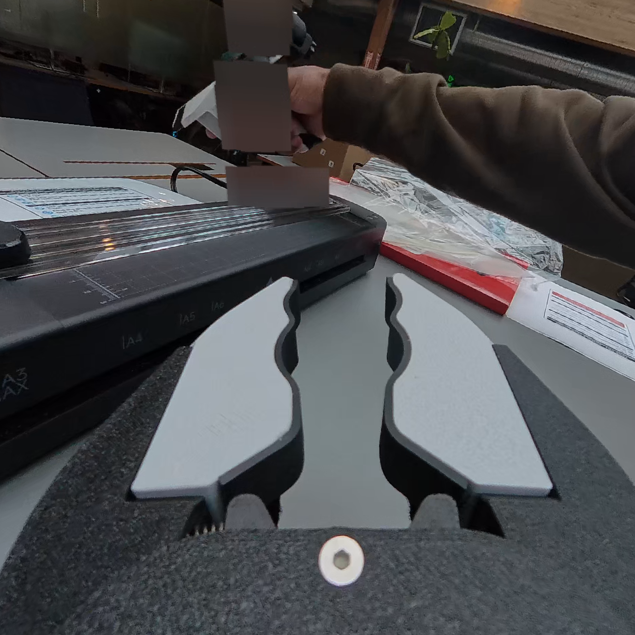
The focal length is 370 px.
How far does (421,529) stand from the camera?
0.173 feet

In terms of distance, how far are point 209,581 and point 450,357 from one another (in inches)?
2.53

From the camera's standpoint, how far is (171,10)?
408.0cm

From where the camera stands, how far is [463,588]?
47mm

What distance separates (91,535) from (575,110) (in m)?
0.448

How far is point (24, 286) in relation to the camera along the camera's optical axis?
6.17 inches

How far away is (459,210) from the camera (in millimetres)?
554

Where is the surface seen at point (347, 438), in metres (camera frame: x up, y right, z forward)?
(-0.072, 0.020, 0.223)

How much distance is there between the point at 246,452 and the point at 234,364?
0.97 inches

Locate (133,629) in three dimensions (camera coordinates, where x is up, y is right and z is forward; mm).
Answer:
(-36, -21, 46)

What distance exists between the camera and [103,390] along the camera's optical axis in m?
0.172

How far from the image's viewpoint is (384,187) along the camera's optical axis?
2.025 ft

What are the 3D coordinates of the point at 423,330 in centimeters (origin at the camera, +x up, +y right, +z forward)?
(-0.3, 2.9, 9.7)

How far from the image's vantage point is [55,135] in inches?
75.52

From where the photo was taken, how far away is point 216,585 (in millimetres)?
49
